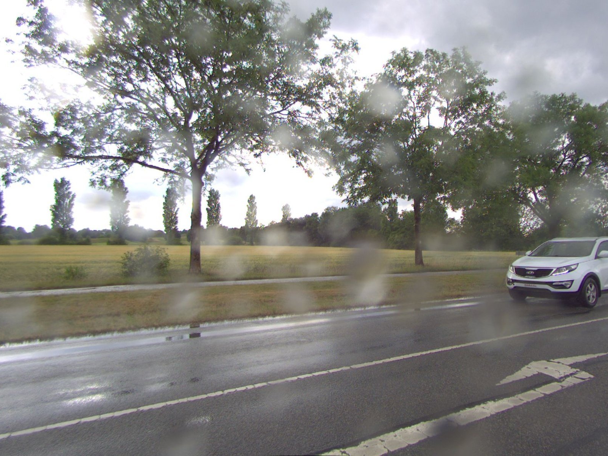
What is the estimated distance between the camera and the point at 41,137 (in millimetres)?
12089

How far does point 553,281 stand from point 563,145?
24036 millimetres

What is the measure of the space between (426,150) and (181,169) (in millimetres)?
12012

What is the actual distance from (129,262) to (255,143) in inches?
326

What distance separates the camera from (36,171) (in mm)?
14417

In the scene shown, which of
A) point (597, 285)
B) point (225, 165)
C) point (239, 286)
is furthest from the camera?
point (225, 165)

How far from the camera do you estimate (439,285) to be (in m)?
12.7

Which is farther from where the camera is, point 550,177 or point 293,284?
point 550,177

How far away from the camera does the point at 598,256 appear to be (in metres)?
9.10

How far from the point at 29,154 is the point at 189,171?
5668 millimetres

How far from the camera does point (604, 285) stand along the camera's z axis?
904 centimetres

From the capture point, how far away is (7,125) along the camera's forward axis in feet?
38.8

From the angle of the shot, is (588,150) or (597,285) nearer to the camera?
(597,285)

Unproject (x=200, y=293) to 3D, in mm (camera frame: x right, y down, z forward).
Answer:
(-2870, 1755, 10381)

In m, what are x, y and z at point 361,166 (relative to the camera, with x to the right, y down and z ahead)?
(3.51, -3.58, 22.52)

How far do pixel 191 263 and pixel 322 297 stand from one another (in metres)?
8.50

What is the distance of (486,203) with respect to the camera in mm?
26311

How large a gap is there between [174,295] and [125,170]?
9770 millimetres

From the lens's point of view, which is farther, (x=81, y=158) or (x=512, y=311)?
(x=81, y=158)

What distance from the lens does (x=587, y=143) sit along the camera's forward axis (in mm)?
23603

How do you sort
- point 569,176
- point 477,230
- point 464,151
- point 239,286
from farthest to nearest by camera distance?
point 477,230
point 569,176
point 464,151
point 239,286

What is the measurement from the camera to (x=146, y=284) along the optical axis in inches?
509

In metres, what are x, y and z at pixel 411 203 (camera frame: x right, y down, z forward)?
(6.65, -1.46, 23.02)
